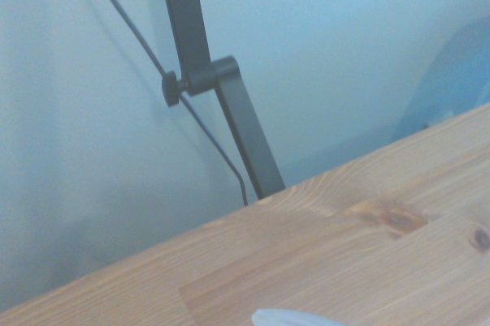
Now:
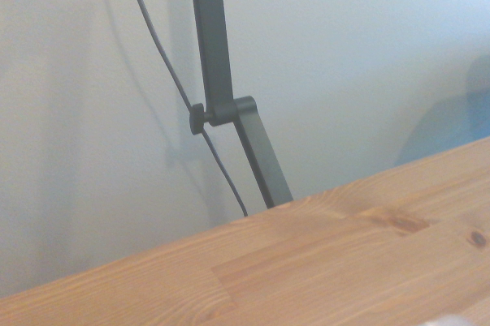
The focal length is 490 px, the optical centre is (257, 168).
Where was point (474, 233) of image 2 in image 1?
[478, 232]
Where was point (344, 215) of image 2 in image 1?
[333, 211]
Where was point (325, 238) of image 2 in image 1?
[308, 243]
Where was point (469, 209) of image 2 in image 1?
[476, 198]
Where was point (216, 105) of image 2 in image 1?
[191, 71]
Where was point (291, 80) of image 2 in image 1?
[289, 18]
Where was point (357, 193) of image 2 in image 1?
[350, 180]
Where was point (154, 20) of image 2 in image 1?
out of view
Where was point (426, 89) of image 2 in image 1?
[447, 14]
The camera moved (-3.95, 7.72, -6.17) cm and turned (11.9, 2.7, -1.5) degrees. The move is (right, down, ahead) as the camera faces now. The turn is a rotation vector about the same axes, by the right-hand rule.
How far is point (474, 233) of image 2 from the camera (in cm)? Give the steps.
Same point in image 1: (478, 232)
Lens distortion: small
Corrected for the turn = (478, 232) rotated by (-11.9, -2.7, 1.5) degrees = (458, 343)
Shift in y = 343 - 233 = 110 px
Pixels from centre = 343 - 168 = 175 px
Depth = (focal length * move down - pixels from centre * move ahead) / shift = (490 * 7.72 - 175 * (-6.17)) / 110 = (3782.8 - (-1079.75)) / 110 = 4862.55 / 110 = 44.2 cm
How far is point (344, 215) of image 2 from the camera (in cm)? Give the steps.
Same point in image 1: (333, 211)
Lens distortion: small
Corrected for the turn = (333, 211) rotated by (-11.9, -2.7, 1.5) degrees = (310, 318)
Shift in y = 318 - 215 = 103 px
Pixels from centre = 318 - 168 = 150 px
Depth = (focal length * move down - pixels from centre * move ahead) / shift = (490 * 7.72 - 150 * (-6.17)) / 103 = (3782.8 - (-925.5)) / 103 = 4708.3 / 103 = 45.7 cm
